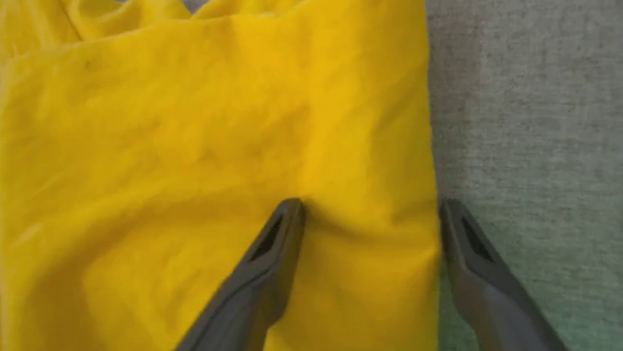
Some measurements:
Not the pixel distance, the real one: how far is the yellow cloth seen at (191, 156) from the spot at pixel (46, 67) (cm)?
Around 5.9 cm, point to point.
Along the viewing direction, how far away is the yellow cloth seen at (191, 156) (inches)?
4.7 in.
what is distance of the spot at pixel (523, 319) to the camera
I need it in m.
Somewhere near 0.062 m.
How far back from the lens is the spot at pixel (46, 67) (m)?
Close to 0.132 m.
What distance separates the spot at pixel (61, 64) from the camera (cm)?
13.1 cm.
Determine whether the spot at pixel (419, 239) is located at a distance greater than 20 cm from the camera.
No.
